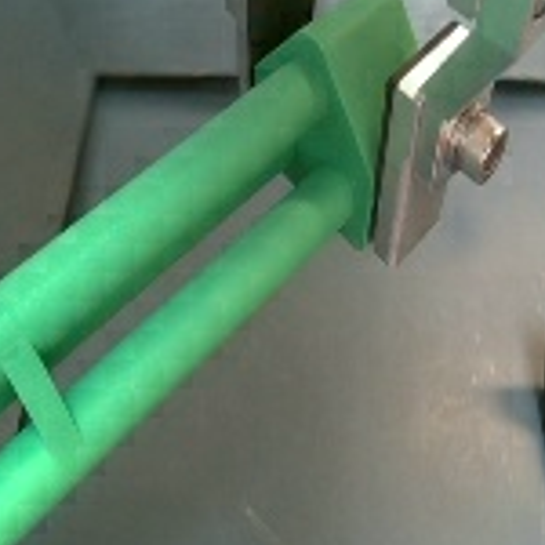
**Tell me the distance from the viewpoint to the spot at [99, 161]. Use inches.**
About 11.4 in

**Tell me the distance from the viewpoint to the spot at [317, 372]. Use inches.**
About 9.3 in

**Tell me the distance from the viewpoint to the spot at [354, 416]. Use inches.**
About 8.9 in

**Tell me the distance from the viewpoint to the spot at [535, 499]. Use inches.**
About 8.3 in

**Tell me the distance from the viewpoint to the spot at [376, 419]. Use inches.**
About 8.9 in

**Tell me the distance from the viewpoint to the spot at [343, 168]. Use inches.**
About 5.2 in

